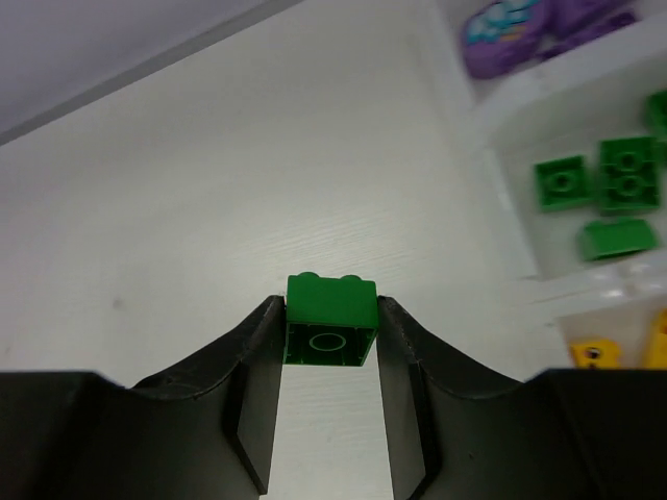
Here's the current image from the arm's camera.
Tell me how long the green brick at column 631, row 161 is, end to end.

49mm.

